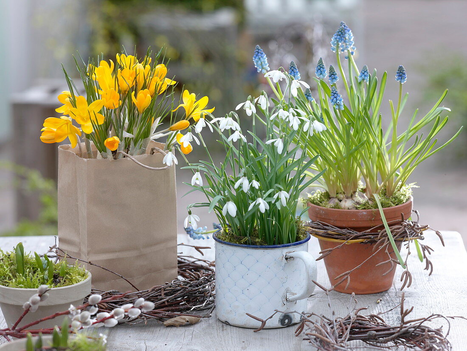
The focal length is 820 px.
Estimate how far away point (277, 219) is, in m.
0.864
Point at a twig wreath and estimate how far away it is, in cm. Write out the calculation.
Location: (166, 293)
Endpoints: (47, 253), (214, 290)
Size in the image = sqrt((214 - 47)**2 + (290 - 253)**2) = 171 px
True size ~ 19.1 cm
Depth = focal length * true size / size in the image = 820 * 19.1 / 171 = 91.6 cm
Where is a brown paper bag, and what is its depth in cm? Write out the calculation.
Location: (118, 217)
Endpoints: (76, 145), (159, 283)
Size in the image = sqrt((159 - 76)**2 + (283 - 145)**2) = 161 px
True size ~ 17.7 cm
Depth = focal length * true size / size in the image = 820 * 17.7 / 161 = 90.1 cm
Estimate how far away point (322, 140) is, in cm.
95.4
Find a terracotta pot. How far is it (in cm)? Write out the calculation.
Location: (358, 248)
Endpoints: (351, 210), (366, 293)
Size in the image = sqrt((366 - 351)**2 + (293 - 210)**2) = 84 px
True size ~ 9.8 cm
Depth = focal length * true size / size in the image = 820 * 9.8 / 84 = 95.7 cm
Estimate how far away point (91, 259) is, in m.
0.897
